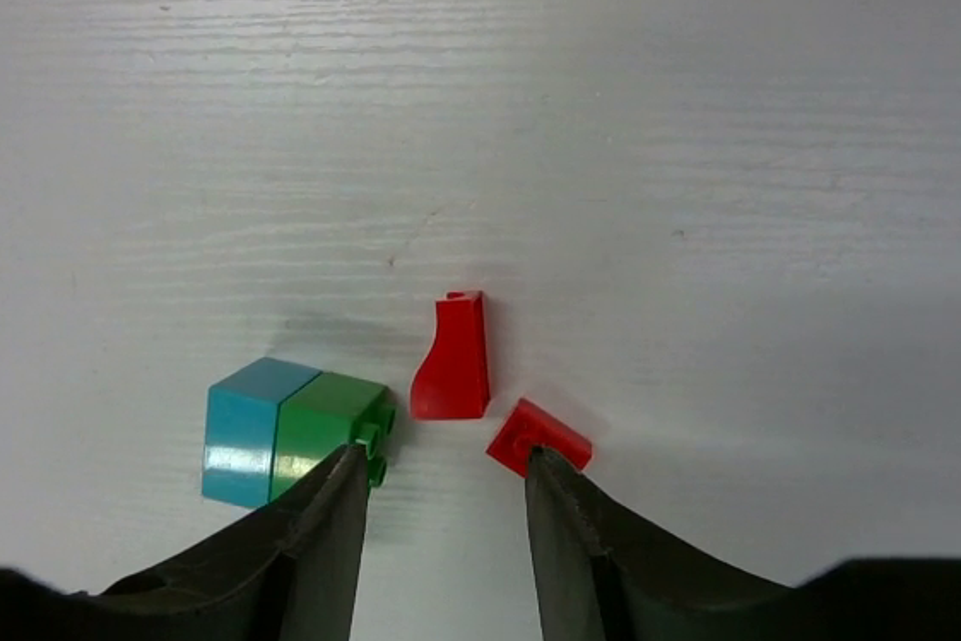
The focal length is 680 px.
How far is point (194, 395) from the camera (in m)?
0.21
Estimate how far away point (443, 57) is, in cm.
16.7
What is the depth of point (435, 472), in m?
0.20
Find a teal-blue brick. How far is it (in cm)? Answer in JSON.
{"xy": [241, 402], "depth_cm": 16.8}
